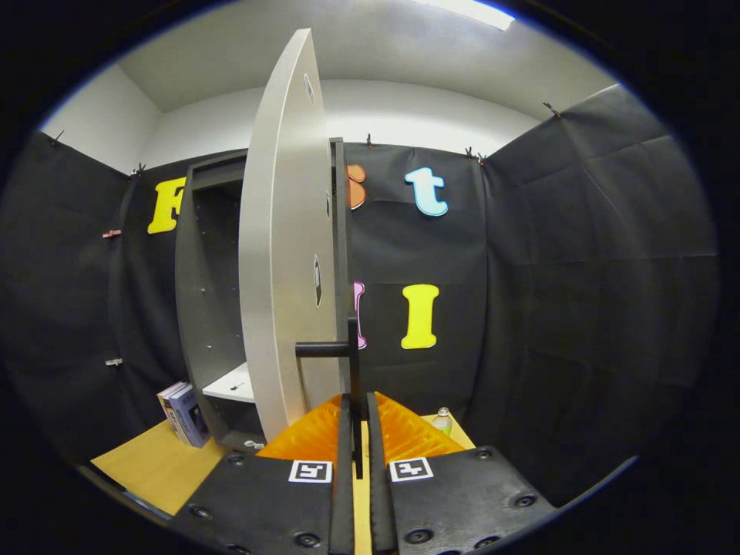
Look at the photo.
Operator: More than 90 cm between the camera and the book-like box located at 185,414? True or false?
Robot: false
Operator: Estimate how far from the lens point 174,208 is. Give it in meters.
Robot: 0.803 m
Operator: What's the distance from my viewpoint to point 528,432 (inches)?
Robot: 24.1 in
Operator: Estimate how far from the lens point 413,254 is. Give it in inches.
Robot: 36.5 in
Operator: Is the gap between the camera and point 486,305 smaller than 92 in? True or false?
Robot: true
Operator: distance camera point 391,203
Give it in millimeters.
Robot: 923 mm
